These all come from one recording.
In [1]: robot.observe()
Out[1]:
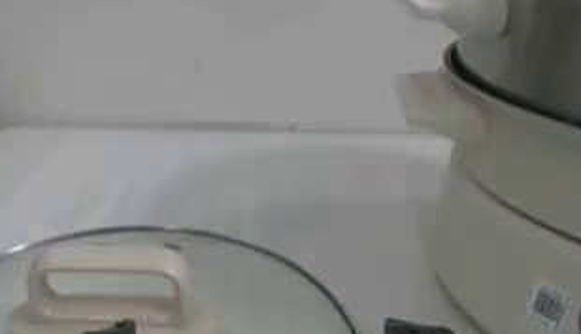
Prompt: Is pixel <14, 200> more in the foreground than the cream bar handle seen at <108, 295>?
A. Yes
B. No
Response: B

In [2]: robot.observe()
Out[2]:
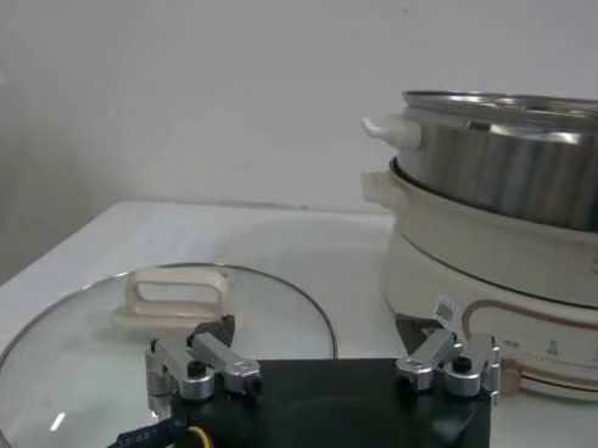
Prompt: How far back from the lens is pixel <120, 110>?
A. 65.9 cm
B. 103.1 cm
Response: A

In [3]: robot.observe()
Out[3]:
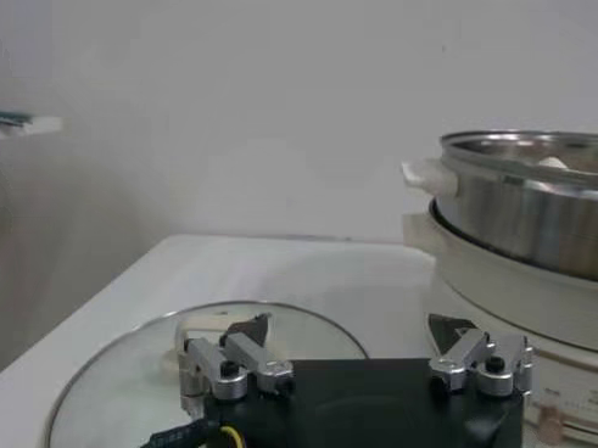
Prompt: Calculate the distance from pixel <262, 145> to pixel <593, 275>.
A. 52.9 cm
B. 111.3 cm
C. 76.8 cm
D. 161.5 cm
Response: A

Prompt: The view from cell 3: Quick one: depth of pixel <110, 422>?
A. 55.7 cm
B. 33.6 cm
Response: B

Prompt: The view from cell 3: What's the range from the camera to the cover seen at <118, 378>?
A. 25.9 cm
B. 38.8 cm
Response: B

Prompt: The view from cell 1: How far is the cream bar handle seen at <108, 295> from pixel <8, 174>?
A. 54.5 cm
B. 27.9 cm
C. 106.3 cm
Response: B

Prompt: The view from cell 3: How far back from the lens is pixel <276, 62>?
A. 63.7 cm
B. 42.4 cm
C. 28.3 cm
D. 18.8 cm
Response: A

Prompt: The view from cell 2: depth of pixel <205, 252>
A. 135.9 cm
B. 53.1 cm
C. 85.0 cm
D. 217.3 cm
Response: B

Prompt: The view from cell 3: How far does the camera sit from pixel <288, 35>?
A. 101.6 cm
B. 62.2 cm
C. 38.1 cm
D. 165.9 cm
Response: B

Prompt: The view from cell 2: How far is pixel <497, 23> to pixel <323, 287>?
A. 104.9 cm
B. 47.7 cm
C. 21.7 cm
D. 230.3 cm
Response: B

